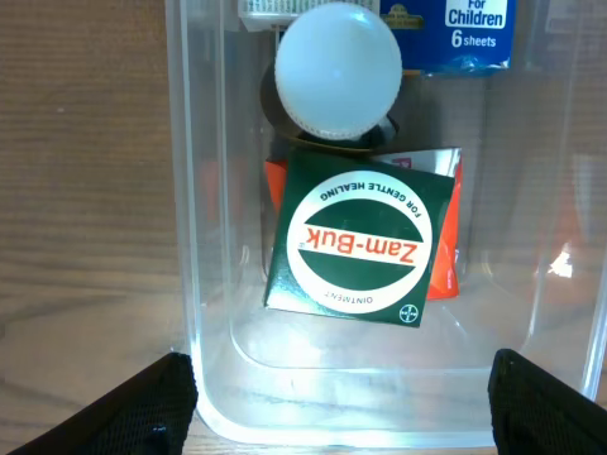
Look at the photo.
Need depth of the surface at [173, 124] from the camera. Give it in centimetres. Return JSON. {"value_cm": 21.0}
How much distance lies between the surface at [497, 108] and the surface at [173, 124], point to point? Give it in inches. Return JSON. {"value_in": 6.5}
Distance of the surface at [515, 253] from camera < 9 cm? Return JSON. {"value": false}
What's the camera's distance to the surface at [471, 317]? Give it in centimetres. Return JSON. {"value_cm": 22.7}
